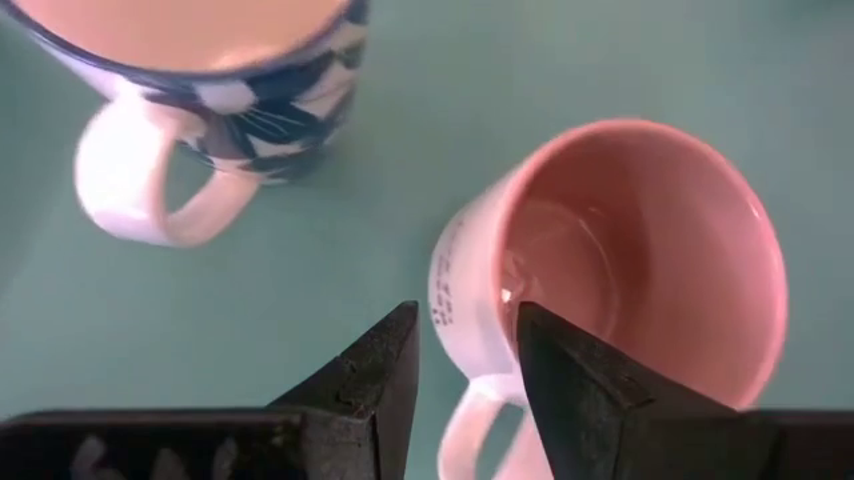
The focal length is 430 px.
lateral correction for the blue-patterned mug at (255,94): left
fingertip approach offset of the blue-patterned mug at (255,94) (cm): 0.7
